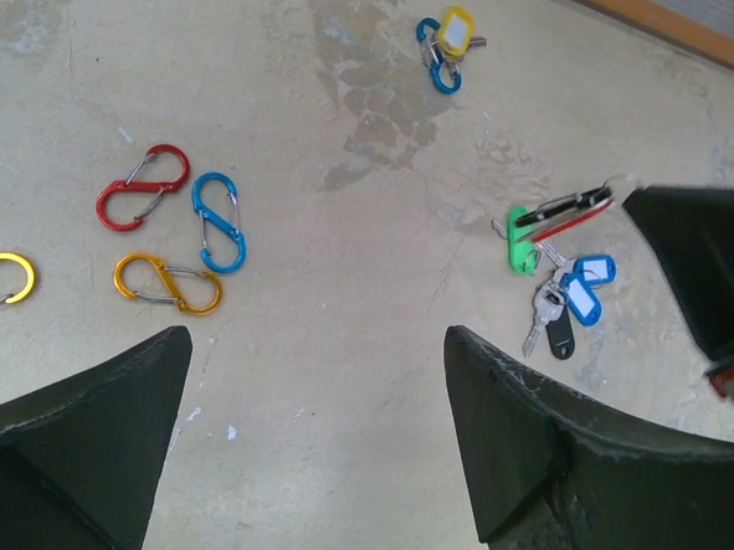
the red clip at [160, 189] distance (gripper tips): 5.1in.
lateral correction for the yellow tag: Right.
tool tip to the yellow tag along axis: 9.3in.
